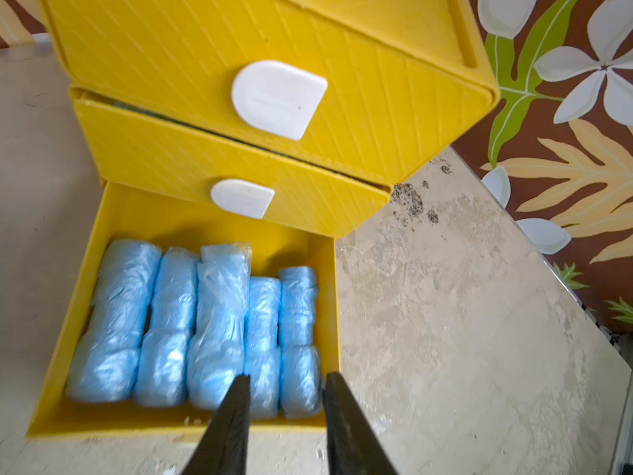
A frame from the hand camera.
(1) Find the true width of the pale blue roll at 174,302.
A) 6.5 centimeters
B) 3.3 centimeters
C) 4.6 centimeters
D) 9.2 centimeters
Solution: B
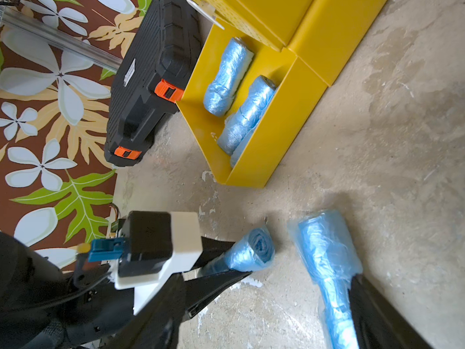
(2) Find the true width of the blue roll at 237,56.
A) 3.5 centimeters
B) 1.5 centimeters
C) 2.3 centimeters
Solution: A
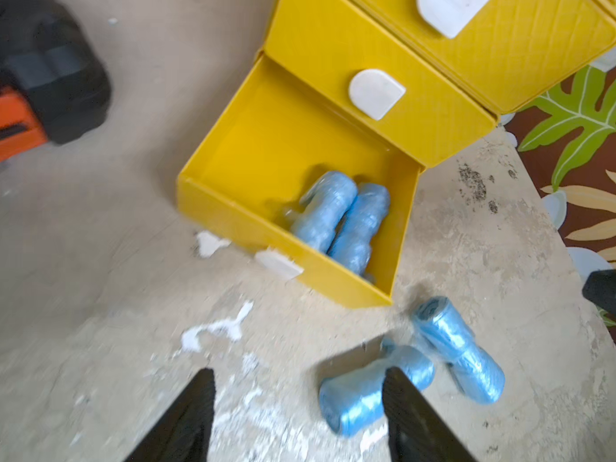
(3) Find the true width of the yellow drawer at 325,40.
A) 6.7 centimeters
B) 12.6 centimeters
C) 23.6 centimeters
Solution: A
